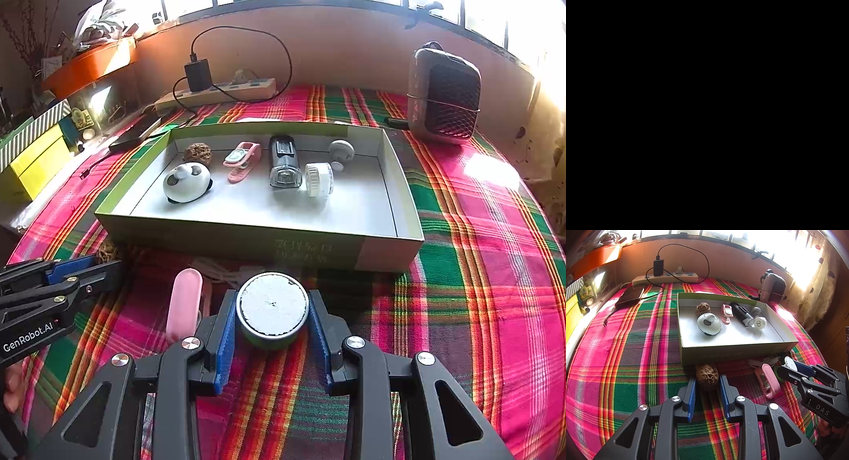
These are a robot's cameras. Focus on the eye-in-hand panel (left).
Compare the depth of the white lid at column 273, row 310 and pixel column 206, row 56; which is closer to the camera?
white lid at column 273, row 310
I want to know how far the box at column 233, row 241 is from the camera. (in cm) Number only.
14.4
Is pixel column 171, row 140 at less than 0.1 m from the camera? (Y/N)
N.
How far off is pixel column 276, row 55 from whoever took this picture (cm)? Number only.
42.3
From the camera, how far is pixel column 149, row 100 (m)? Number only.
0.522
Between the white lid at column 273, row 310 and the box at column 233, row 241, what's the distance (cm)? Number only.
5.5
